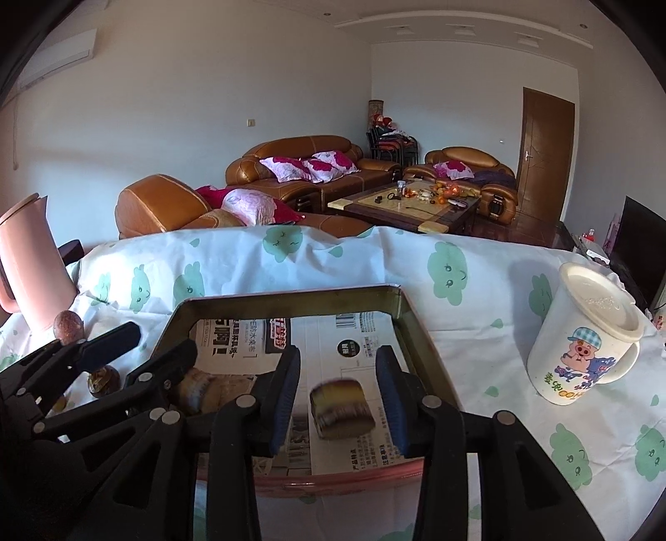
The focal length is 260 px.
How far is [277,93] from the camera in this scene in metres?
2.337

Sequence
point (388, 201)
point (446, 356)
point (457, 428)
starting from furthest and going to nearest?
point (388, 201)
point (446, 356)
point (457, 428)

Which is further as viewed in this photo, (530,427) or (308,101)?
(308,101)

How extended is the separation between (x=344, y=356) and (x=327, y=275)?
0.076m

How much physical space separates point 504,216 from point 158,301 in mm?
3336

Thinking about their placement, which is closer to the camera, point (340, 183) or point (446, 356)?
point (446, 356)

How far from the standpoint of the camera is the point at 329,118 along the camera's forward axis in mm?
3129

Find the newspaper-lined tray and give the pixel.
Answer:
(410,329)

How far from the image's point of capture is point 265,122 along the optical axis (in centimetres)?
241.9

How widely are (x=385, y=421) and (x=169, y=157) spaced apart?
2.583m

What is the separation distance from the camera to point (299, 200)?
2.000 m

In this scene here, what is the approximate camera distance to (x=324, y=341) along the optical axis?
8.68 inches

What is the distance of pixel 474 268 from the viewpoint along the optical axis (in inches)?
9.20

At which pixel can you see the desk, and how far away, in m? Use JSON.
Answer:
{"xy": [458, 271], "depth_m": 0.236}

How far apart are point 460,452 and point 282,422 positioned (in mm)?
58

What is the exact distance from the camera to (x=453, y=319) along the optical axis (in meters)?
0.232

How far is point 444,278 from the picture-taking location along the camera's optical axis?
0.775 feet

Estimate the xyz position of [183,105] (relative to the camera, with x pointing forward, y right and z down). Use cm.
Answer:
(161.1, -141.9, -169.6)

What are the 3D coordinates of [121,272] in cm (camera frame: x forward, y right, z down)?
(26.9, -30.6, -2.0)
